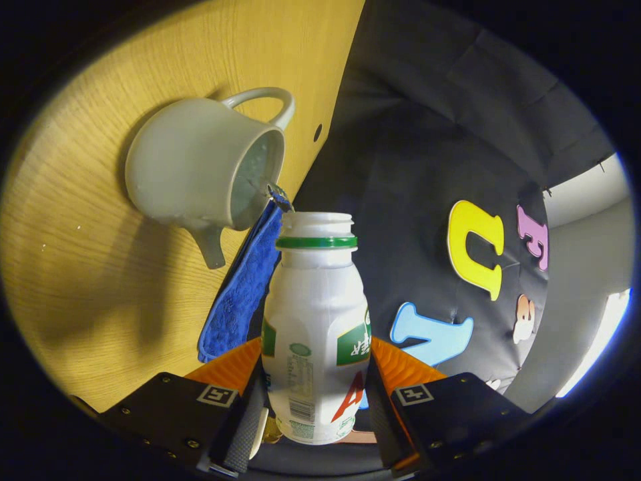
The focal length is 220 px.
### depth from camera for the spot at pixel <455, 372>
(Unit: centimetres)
40.7

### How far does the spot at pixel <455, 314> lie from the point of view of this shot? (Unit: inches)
17.7

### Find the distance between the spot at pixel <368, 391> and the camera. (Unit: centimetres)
8.3

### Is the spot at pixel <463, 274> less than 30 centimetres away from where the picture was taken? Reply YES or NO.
NO

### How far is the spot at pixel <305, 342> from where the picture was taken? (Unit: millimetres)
75

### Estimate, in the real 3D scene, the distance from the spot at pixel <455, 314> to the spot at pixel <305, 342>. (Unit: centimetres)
55.1

